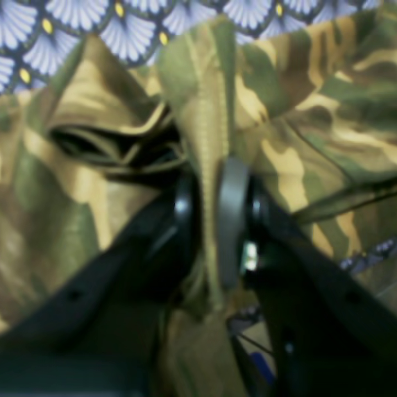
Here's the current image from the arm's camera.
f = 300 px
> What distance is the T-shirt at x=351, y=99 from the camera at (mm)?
Around 165 millimetres
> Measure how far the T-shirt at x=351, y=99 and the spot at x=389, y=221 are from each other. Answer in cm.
Around 10.1 centimetres
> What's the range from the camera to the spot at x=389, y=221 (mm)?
Around 212 millimetres
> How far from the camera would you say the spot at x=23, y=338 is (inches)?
Around 2.1 inches
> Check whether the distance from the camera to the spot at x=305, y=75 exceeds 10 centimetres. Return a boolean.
True
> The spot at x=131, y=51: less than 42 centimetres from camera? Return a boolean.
True
